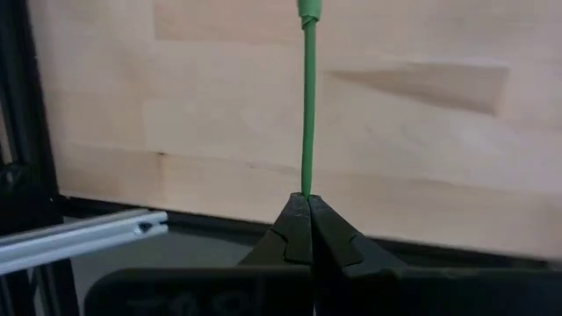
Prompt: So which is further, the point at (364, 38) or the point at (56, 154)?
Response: The point at (56, 154), by depth.

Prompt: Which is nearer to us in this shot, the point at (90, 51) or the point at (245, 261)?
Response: The point at (245, 261), I think.

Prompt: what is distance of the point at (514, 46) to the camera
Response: Depth: 17.7 centimeters.

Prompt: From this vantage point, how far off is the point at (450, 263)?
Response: Its depth is about 22.3 centimeters.

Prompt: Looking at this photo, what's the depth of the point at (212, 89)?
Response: Depth: 21.6 centimeters.

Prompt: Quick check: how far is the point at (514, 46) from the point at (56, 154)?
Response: Approximately 36.6 centimeters.

